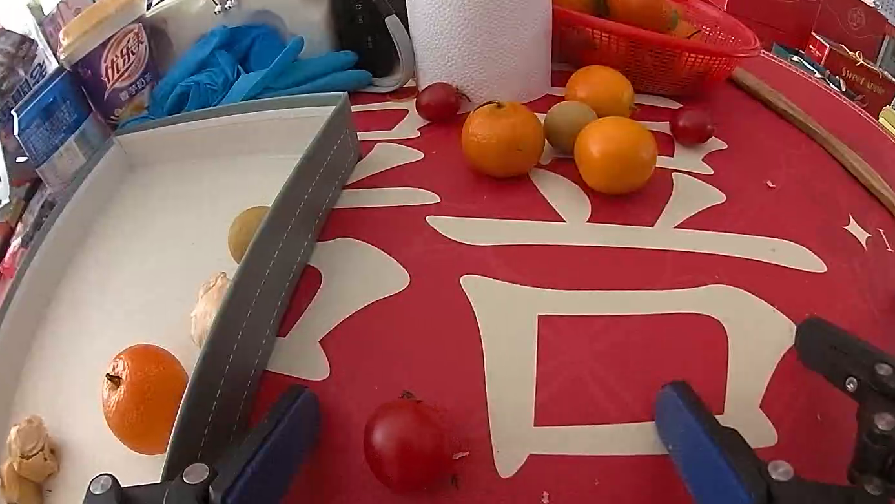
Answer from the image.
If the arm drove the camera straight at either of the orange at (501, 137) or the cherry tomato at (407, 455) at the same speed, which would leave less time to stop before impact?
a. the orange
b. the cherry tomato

b. the cherry tomato

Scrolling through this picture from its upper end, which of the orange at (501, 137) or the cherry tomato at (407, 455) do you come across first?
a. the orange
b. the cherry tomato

a. the orange

